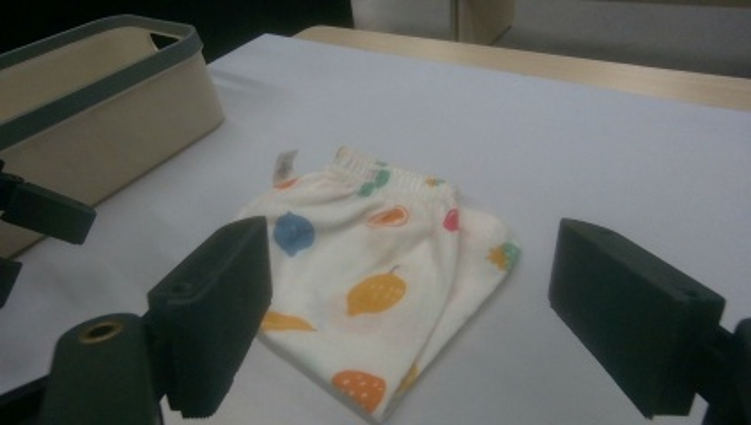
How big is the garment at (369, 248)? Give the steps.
True size ≈ 14.0 cm
Edges: (283, 351), (430, 177)
Size in the image = √((430 − 283)² + (351 − 177)²) = 228 px
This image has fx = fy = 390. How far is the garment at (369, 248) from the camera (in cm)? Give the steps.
Distance from the camera = focal length × true size ÷ size in the image = 390 × 14.0 ÷ 228 = 23.9 cm
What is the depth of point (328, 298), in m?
0.220
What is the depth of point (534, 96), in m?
0.352
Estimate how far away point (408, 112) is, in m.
0.364
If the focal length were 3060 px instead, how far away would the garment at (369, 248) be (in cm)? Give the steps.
Distance from the camera = focal length × true size ÷ size in the image = 3060 × 14.0 ÷ 228 = 187.9 cm
